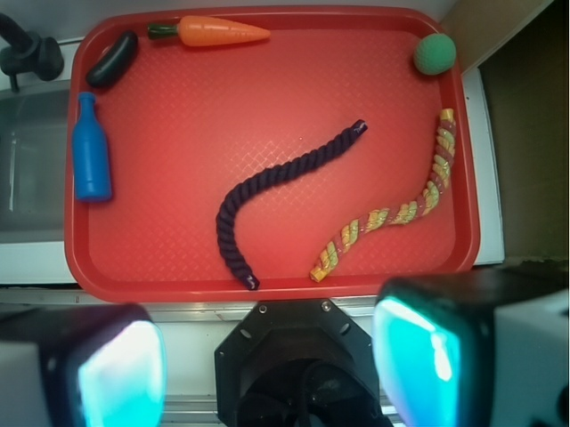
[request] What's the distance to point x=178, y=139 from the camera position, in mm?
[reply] Approximately 294 mm.
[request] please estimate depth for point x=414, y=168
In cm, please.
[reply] Approximately 29.7 cm.
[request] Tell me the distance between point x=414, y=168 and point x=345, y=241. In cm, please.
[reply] Approximately 10.8 cm.
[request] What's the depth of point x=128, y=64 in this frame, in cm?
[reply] Approximately 29.3 cm.
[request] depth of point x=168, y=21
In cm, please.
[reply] Approximately 29.0 cm.
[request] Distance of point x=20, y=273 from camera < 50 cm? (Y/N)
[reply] Y.
